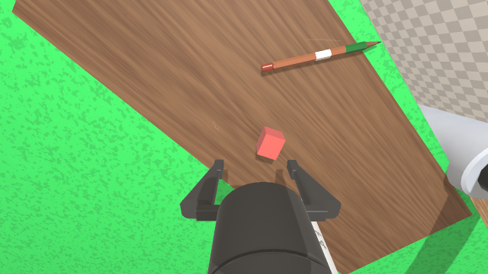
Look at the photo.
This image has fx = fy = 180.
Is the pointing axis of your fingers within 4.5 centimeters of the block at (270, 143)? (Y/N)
Y
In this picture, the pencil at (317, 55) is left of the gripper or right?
right
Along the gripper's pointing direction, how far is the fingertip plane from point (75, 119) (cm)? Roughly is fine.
5 centimeters
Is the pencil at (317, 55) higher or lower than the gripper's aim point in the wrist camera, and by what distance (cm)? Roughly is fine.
10 centimeters up
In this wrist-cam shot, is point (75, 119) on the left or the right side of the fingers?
left
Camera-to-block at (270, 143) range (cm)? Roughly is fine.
20 centimeters
